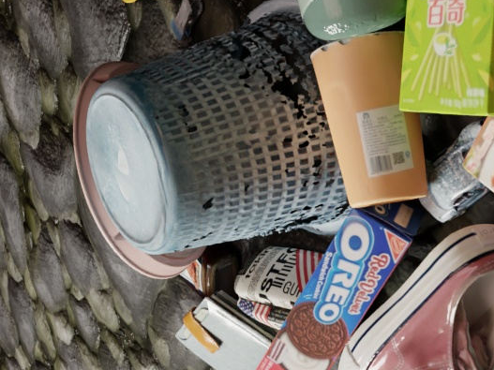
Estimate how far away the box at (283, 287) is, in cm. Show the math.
Edge pixels: (305, 249), (261, 323)
Actual size ≈ 8.6 cm
Size in pixels = √((305 - 261)² + (323 - 249)²) = 86 px
Focal length ≈ 860 px
Distance = focal length · actual size / size in pixels = 860 · 8.6 / 86 = 86.0 cm
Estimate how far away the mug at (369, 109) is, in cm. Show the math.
Edge pixels: (357, 36), (390, 203)
Actual size ≈ 12.9 cm
Size in pixels = √((390 - 357)² + (203 - 36)²) = 170 px
Distance = focal length · actual size / size in pixels = 860 · 12.9 / 170 = 65.3 cm
